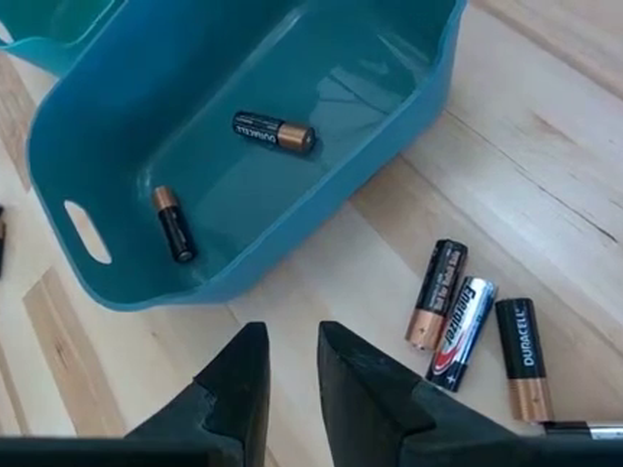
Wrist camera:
(1) Please estimate the real-world length of the black-and-copper battery at (529, 391), taking its longest visible dimension. Measure in millimetres. Roughly is fine.
Solution: Best guess, 48 mm.
(2) Along the viewing direction, how far away is the AA battery at (259, 127) in millimetres? Roughly is fine.
Solution: The depth is 269 mm.
(3) How far is the darker teal plastic bin at (330, 64) located from the black-and-copper battery at (529, 391) in millimetres? Roughly is fine.
Solution: Just about 194 mm.
